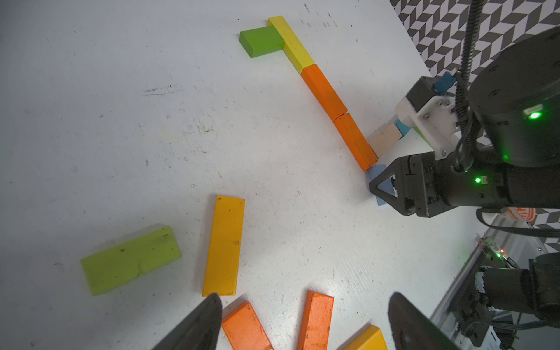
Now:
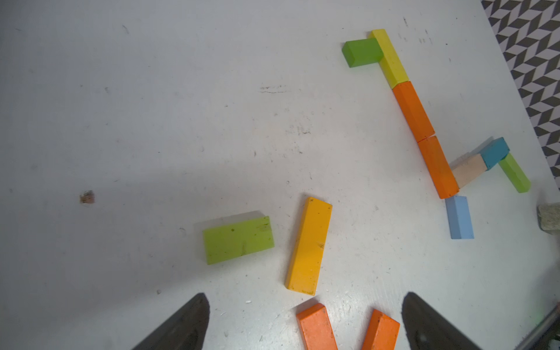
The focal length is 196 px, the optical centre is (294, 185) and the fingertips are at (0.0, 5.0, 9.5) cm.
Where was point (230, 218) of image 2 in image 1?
[123, 238]
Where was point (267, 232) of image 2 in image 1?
[168, 243]
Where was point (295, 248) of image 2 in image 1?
[207, 252]
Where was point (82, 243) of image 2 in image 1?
out of view
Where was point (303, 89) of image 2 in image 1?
[199, 86]
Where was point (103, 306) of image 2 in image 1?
out of view
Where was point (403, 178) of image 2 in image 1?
[323, 158]
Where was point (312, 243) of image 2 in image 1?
[225, 243]
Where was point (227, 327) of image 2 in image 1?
out of view
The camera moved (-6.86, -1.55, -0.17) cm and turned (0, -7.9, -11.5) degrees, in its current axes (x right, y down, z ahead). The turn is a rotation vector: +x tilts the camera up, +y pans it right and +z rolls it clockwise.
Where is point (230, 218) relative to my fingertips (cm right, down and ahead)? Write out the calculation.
Same point in image 1: (123, 238)
Lens distortion: small
Corrected for the turn = (123, 238) rotated by (0, 7.9, 11.5) degrees = (160, 204)
Parallax in x = 160 − 230 = -70 px
Pixels from centre = 160 − 294 = -134 px
Depth = (focal length × move right − pixels from centre × move ahead) ÷ parallax = (196 × (-6.86) − (-134) × (-0.17)) ÷ (-70) = (-1344.56 − 22.78) ÷ (-70) = -1367.34 ÷ (-70) = 19.5 cm
Right of the camera ≈ -6.4 cm
Down from the camera ≈ 3.1 cm
From the fingertips = (right, down, depth) − fingertips = (-6.4, 3.1, 19.5) − (0.0, 5.0, 9.5) = (-6.4, -1.9, 10.0) cm
Is that point where the fingertips would close? no
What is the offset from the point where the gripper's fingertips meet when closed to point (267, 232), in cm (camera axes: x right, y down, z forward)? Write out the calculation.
Same point in image 1: (168, 243)
Lens distortion: small
Corrected for the turn = (168, 243) rotated by (0, 7.9, 11.5) degrees = (195, 217)
Parallax in x = 195 − 267 = -72 px
Pixels from centre = 195 − 294 = -99 px
Depth = (focal length × move right − pixels from centre × move ahead) ÷ parallax = (196 × (-6.86) − (-99) × (-0.17)) ÷ (-72) = (-1344.56 − 16.83) ÷ (-72) = -1361.39 ÷ (-72) = 18.9 cm
Right of the camera ≈ -2.7 cm
Down from the camera ≈ 4.3 cm
From the fingertips = (right, down, depth) − fingertips = (-2.7, 4.3, 18.9) − (0.0, 5.0, 9.5) = (-2.7, -0.7, 9.4) cm
Is that point where the fingertips would close? no
